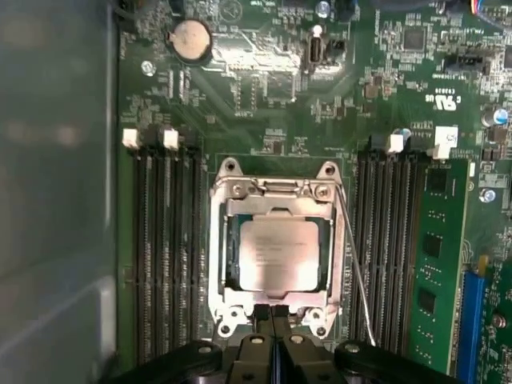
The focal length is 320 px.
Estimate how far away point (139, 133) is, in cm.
17.4
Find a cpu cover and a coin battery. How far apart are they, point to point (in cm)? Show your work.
Cpu cover: pixel (276, 206), depth ≈ 17.2 cm
Coin battery: pixel (190, 40), depth ≈ 16.7 cm
Gap across the image ≈ 9.9 cm
Depth gap = 17.2 - 16.7 = 0.5 cm
Distance = sqrt(gap across the image^2 + depth gap^2) = sqrt(9.9^2 + 0.5^2) = 9.9 cm
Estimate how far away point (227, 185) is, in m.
0.174
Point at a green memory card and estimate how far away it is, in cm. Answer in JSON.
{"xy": [440, 271], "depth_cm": 15.9}
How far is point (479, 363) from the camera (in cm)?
17.6
